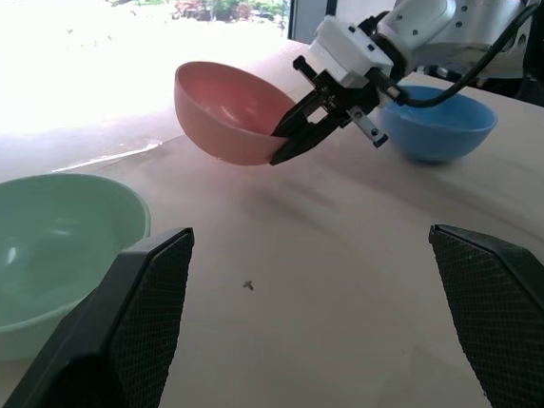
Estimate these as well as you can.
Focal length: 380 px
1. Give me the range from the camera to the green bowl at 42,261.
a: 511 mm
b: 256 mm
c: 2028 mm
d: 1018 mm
b: 256 mm
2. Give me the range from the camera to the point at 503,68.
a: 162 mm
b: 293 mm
b: 293 mm
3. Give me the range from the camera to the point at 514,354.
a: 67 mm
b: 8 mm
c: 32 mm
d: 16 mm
a: 67 mm
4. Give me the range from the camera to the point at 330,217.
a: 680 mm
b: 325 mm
b: 325 mm
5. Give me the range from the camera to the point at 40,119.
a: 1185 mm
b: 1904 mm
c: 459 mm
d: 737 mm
c: 459 mm
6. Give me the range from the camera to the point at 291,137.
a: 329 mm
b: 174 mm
a: 329 mm
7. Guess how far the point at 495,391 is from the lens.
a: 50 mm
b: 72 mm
b: 72 mm
